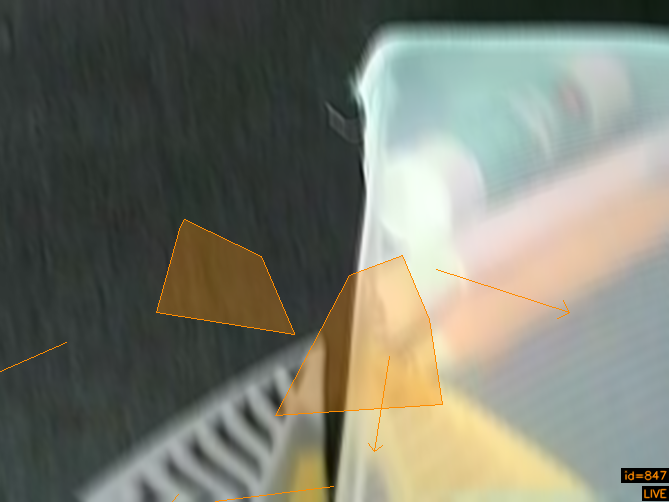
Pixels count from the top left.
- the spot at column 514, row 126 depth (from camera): 8.4 in.
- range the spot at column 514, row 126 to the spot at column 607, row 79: 0.9 in.
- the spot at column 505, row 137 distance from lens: 8.4 in.
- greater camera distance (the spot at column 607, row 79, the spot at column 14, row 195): The spot at column 14, row 195.
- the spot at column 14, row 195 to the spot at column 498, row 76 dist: 4.9 in.
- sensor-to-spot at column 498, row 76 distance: 8.5 in.
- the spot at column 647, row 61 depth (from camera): 8.5 in.
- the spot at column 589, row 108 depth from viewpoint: 8.4 in.
